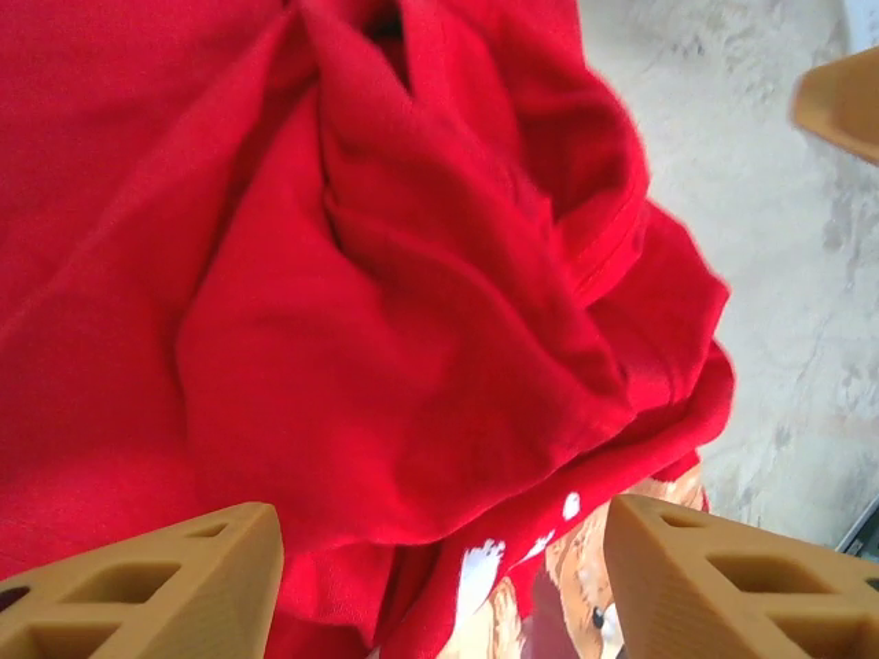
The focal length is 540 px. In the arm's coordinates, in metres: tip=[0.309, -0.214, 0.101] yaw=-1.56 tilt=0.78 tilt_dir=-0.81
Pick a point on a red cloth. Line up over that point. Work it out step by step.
Red cloth: at (349, 273)
Where the gripper would land: (368, 489)
Error right in the image ≈ 0.000 m
Error up in the image ≈ 0.047 m
Image right, in the arm's axes = (cos(yaw), sin(yaw)) = (cos(-1.56), sin(-1.56)) = (0.011, -1.000)
Image up, in the arm's axes = (-sin(yaw), cos(yaw)) = (1.000, 0.011)
Move = error right · image right + error up · image up = 0.000 · (0.011, -1.000) + 0.047 · (1.000, 0.011) = (0.047, 0.001) m
Goal = tip + move = (0.309, -0.214) + (0.047, 0.001) = (0.356, -0.213) m
Length of the move = √(0.047² + 0.001²) = 0.047 m
Lined up before moving (within 0.02 m)? 0.047 ≥ 0.02, so no
